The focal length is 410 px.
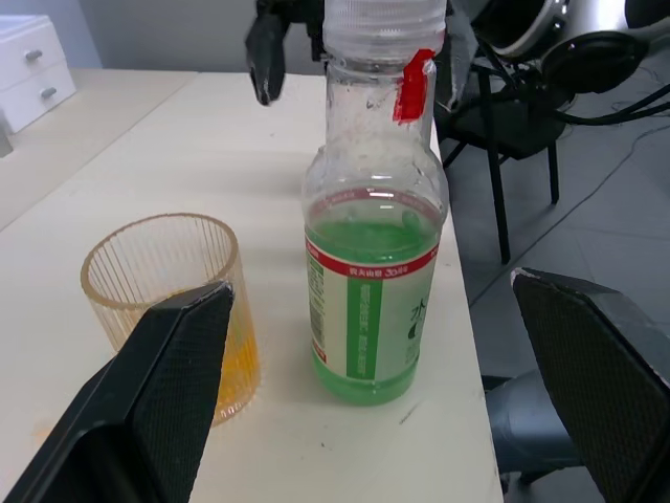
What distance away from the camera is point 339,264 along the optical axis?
0.171 metres

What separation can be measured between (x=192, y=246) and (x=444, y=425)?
0.163 metres

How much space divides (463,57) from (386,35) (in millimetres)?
58

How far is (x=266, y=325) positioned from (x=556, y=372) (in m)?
0.213

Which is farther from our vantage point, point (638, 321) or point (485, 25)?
point (485, 25)

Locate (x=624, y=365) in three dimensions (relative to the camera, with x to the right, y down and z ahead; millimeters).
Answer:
(46, 17, 63)

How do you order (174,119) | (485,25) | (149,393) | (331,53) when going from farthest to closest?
(174,119), (485,25), (331,53), (149,393)

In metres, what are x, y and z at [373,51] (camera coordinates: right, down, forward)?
(0.014, -0.064, 0.131)

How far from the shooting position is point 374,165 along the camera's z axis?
0.157 meters

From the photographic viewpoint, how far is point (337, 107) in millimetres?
151

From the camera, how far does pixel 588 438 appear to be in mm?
73

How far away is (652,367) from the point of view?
0.193ft

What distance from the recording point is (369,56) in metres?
0.132

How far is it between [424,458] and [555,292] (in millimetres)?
154

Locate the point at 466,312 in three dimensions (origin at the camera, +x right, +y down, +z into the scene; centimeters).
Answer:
(9.2, 4.1, 28.0)

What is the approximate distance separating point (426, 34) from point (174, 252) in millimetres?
158

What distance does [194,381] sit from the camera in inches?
2.94

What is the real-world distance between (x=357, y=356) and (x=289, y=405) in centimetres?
5.7

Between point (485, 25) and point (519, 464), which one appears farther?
point (519, 464)

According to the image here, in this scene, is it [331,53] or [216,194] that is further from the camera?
[216,194]

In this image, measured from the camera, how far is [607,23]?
10.66 inches

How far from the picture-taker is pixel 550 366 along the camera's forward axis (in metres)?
0.085

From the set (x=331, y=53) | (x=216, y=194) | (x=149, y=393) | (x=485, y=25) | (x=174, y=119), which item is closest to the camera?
(x=149, y=393)
